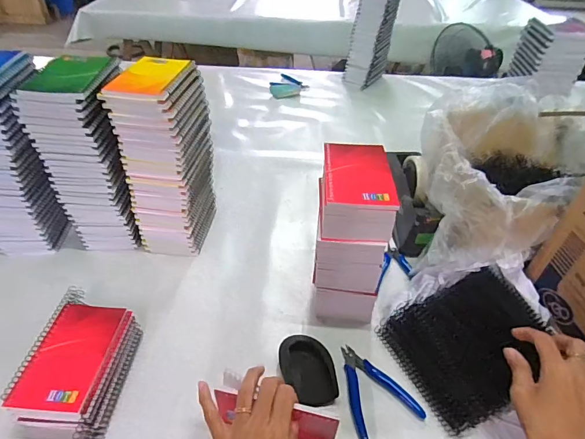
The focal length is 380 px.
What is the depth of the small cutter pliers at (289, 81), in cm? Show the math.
Opposite edges: (270, 82), (307, 88)
True size across the view: about 11.7 cm
Size in pixels = sqrt((307 - 270)^2 + (88 - 82)^2) = 37 px
Depth = focal length * true size / size in pixels = 380 * 11.7 / 37 = 120.2 cm
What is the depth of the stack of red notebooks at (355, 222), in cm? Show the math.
Opposite edges: (362, 143), (350, 323)
True size across the view: about 25.7 cm
Size in pixels = sqrt((362 - 350)^2 + (323 - 143)^2) = 180 px
Depth = focal length * true size / size in pixels = 380 * 25.7 / 180 = 54.3 cm
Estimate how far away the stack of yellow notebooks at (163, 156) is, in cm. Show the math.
Opposite edges: (140, 59), (198, 253)
True size across the view: about 32.6 cm
Size in pixels = sqrt((198 - 140)^2 + (253 - 59)^2) = 202 px
Depth = focal length * true size / size in pixels = 380 * 32.6 / 202 = 61.3 cm
